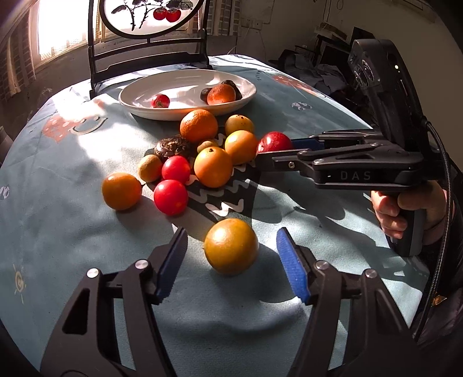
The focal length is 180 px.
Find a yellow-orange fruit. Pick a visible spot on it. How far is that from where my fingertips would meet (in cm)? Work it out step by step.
Where the fingertips would meet: pixel (231, 230), depth ≈ 13.1 cm
Yellow-orange fruit: pixel (231, 246), depth ≈ 10.6 cm
Ahead = object depth - fingertip depth = 10.6 - 13.1 = -2.5 cm
Right of the fingertips ≈ 0.0 cm
Down from the fingertips ≈ 0.4 cm
Straight-line distance = sqrt(ahead^2 + right^2 + down^2) = sqrt((-2.5)^2 + 0.0^2 + 0.4^2) = 2.5 cm
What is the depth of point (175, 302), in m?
0.102
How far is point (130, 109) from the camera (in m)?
0.212
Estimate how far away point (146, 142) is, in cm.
20.8
